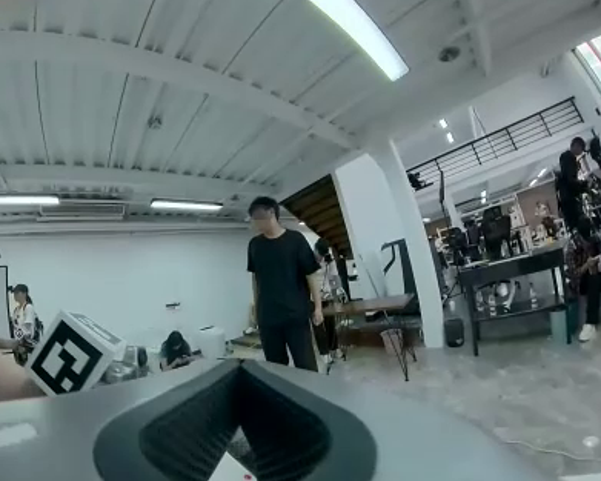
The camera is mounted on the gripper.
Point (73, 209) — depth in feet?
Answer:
7.9 ft
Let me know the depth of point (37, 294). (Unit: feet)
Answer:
7.1 ft
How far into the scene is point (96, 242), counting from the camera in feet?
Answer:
9.8 ft
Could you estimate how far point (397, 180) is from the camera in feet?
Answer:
9.4 ft
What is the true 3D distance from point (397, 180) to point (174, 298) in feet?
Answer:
13.6 ft
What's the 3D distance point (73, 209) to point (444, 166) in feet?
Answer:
32.0 ft
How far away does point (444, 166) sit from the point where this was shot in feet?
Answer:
23.8 ft
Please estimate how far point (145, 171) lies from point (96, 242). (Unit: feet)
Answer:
5.9 ft
